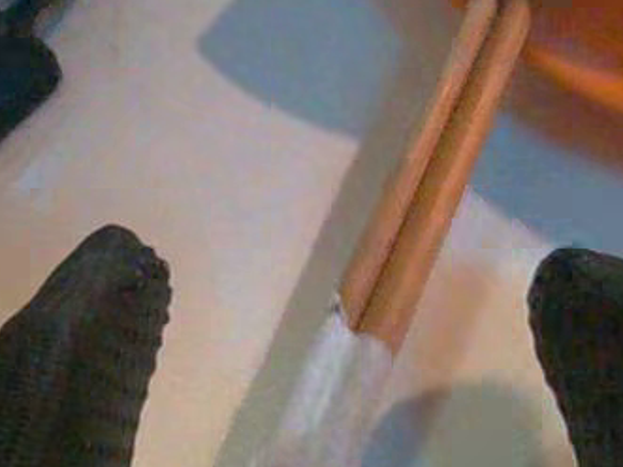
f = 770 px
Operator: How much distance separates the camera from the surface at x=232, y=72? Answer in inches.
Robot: 7.8
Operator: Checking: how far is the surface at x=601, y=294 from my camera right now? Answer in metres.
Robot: 0.085
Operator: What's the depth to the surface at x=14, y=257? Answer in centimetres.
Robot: 18.6
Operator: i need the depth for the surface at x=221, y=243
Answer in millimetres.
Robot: 162
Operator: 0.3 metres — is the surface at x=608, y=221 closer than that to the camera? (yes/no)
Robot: Yes.
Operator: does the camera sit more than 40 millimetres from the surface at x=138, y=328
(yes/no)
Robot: Yes.
